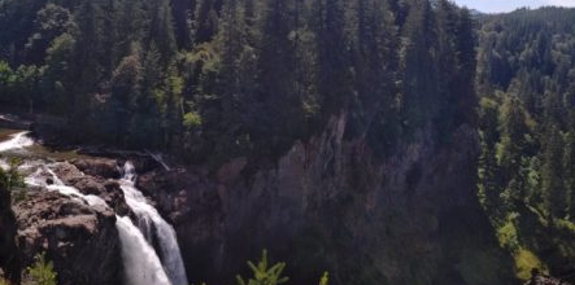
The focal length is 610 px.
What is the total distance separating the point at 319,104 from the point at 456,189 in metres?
25.7

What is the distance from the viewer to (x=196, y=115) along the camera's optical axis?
5803 centimetres

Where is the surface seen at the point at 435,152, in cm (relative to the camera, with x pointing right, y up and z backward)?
(1894, -105, -8049)

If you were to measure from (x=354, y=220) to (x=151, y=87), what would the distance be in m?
25.9

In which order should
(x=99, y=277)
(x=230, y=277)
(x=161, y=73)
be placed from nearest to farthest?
1. (x=99, y=277)
2. (x=230, y=277)
3. (x=161, y=73)

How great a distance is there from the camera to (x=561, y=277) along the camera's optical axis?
69.6 m

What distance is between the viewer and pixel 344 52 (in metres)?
72.2

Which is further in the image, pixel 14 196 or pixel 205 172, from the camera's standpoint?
pixel 205 172

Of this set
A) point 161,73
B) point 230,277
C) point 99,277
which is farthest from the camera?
point 161,73

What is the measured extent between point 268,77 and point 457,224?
30.1 m

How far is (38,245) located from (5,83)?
40.1m

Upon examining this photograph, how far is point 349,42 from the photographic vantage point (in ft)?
239

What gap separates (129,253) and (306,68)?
33.2 metres

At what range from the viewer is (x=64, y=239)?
120ft

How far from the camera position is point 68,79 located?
6637 centimetres

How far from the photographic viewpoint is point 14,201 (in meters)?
38.1

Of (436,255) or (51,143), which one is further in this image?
(436,255)

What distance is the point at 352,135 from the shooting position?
69014 mm

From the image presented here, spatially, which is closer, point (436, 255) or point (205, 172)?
point (205, 172)

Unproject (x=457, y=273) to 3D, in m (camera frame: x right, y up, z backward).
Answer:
(18.13, -13.97, -68.45)

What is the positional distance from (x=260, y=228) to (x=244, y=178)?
515 centimetres

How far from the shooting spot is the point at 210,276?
52363 mm

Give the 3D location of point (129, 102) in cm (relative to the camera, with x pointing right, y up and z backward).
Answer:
(-1536, 388, -5795)
